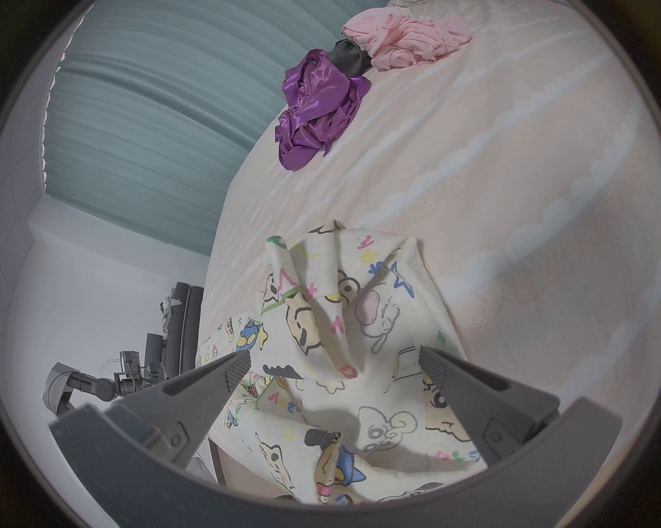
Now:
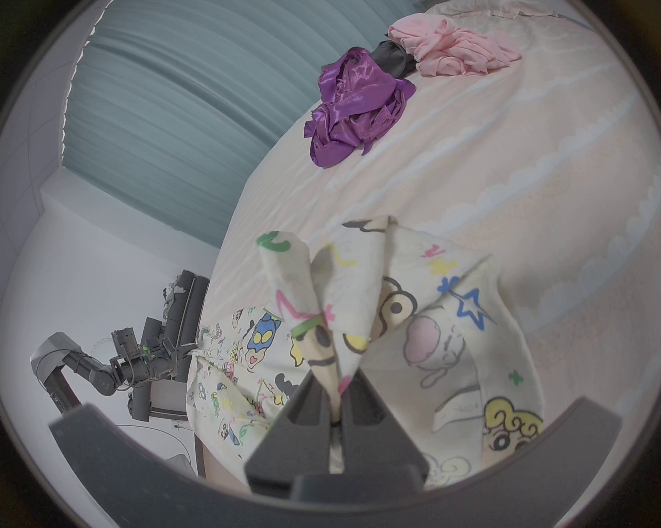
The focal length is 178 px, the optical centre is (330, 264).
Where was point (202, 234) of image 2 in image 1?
[192, 244]
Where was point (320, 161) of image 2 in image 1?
[288, 165]
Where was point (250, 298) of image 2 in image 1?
[238, 301]
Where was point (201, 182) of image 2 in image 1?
[184, 192]
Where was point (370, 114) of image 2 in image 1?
[327, 117]
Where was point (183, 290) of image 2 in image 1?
[179, 302]
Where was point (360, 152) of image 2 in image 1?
[322, 153]
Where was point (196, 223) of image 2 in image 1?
[184, 235]
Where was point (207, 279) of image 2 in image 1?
[201, 288]
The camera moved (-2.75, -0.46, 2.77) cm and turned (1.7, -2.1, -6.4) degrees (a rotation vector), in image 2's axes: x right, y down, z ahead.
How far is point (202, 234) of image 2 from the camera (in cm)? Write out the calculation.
Match in image 1: (192, 244)
Lens distortion: too large to triangulate
Depth ≈ 192.1 cm
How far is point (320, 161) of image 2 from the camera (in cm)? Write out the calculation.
Match in image 1: (288, 165)
Lens distortion: too large to triangulate
Depth ≈ 26.6 cm
